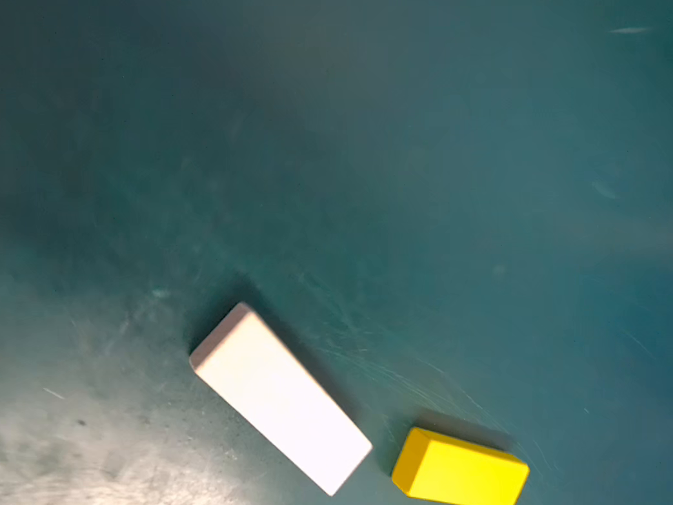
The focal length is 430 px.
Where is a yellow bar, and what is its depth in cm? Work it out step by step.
Position in the image: (457, 472)
Edges: (452, 503), (469, 442)
Apparent size = √((469 − 452)² + (503 − 442)²) = 63 px
Actual size ≈ 3.3 cm
Depth = focal length × actual size ÷ apparent size = 430 × 3.3 ÷ 63 = 22.5 cm
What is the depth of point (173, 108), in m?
0.138
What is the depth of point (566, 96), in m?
0.213
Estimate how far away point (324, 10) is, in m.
0.151
